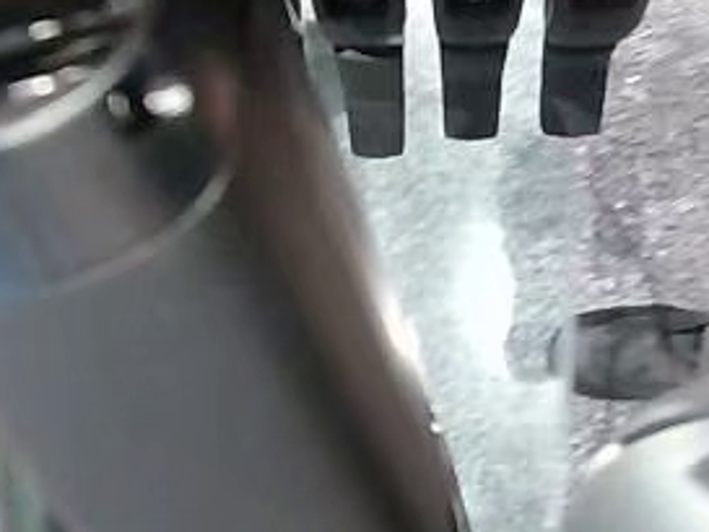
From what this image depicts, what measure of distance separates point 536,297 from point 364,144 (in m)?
0.397

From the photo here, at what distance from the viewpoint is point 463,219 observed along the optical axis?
0.566 meters

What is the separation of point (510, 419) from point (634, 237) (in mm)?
170

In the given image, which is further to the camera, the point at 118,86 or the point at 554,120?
the point at 554,120

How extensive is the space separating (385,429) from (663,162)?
571 millimetres

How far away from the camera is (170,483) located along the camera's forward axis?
0.224ft

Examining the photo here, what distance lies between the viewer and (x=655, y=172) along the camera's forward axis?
58.9 centimetres

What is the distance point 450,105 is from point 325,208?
0.382 ft

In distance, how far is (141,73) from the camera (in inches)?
2.03

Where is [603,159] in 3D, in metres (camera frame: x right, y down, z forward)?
(0.192, -0.084, 0.598)

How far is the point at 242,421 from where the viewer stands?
6.6cm

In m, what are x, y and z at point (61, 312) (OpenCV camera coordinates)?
(-0.021, 0.003, 0.057)

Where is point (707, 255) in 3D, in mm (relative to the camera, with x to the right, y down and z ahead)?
(264, -8, 578)

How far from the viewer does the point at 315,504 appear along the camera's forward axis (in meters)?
0.073

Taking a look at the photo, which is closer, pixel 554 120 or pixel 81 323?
pixel 81 323

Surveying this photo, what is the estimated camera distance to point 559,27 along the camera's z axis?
14.5 cm

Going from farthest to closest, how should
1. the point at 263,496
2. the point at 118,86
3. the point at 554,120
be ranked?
the point at 554,120 → the point at 263,496 → the point at 118,86

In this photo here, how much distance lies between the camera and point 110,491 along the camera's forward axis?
0.069 meters

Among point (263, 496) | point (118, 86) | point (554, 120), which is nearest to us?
point (118, 86)

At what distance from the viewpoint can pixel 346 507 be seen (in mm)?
75

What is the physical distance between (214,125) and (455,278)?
51.7 cm
